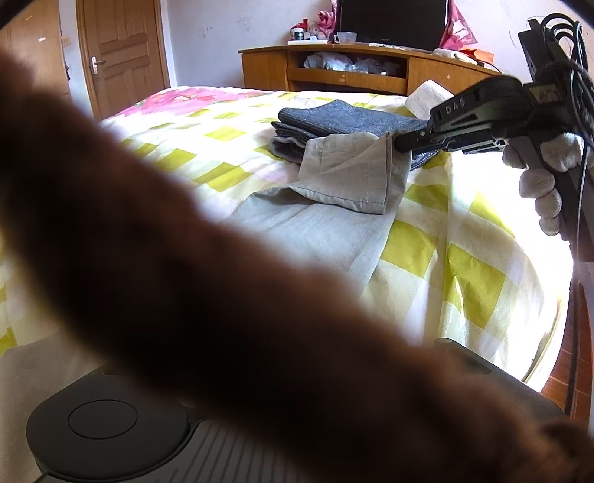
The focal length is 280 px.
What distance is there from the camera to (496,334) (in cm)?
15.5

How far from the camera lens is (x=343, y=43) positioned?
115.1 cm

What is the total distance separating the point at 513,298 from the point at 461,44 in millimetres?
1357

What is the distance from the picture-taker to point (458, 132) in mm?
183

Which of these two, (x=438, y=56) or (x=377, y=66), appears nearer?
(x=438, y=56)

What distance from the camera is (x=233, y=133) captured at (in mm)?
428

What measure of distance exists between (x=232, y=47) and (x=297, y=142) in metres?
2.22

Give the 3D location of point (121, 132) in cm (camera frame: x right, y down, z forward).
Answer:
(-44.1, -30.7, 54.2)

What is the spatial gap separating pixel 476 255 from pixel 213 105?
704 mm

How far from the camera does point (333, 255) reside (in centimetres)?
19.5

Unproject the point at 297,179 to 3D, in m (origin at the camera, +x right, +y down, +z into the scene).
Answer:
(-0.001, -0.089, 0.317)

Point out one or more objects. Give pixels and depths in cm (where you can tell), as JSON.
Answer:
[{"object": "door", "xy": [123, 52], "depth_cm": 174.6}, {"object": "checked yellow bedspread", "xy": [464, 260], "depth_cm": 19.6}, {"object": "wooden TV cabinet", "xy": [353, 71], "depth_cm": 104.1}, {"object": "folded dark grey garment", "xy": [334, 123]}, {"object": "blurred brown sleeve", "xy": [223, 279]}]

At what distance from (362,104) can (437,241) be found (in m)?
0.51

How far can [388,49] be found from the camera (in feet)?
2.81

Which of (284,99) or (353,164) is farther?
(284,99)

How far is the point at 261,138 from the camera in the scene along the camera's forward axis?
41.2cm

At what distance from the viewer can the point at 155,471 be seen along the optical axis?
0.115 feet

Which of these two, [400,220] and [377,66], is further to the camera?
[377,66]
